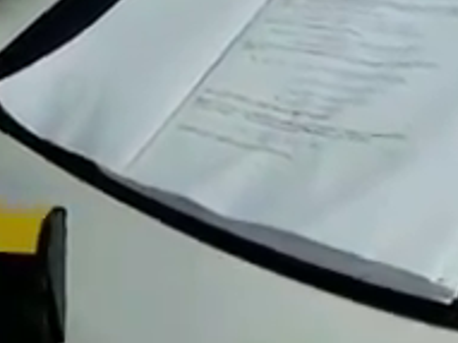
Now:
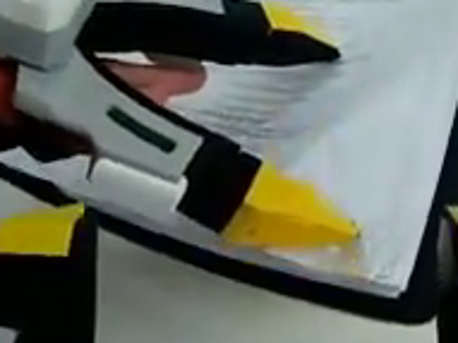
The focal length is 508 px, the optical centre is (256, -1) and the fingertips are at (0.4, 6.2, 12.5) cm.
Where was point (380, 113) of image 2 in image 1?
[440, 119]
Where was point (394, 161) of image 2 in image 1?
[451, 167]
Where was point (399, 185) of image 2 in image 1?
[455, 192]
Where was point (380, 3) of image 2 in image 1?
[442, 14]
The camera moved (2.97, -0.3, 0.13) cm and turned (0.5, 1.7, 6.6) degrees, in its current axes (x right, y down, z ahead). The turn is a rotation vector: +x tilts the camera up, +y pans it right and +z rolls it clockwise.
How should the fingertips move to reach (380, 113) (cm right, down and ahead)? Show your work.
In image 1: (440, 119)
Lens distortion: too large to triangulate
Estimated depth ≈ 21.9 cm
Right of the camera ≈ 5.6 cm
Down from the camera ≈ 5.1 cm
From the fingertips = (right, down, depth) - fingertips = (5.6, 5.1, 21.9) - (0.4, 6.2, 12.5) = (5.2, -1.1, 9.4) cm
If I closed now, would that point be between the fingertips? no
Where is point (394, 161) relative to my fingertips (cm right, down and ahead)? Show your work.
In image 1: (451, 167)
Lens distortion: too large to triangulate
Estimated depth ≈ 19.5 cm
Right of the camera ≈ 5.6 cm
Down from the camera ≈ 6.7 cm
From the fingertips = (right, down, depth) - fingertips = (5.6, 6.7, 19.5) - (0.4, 6.2, 12.5) = (5.2, 0.5, 7.0) cm
If I closed now, would that point be between the fingertips? no
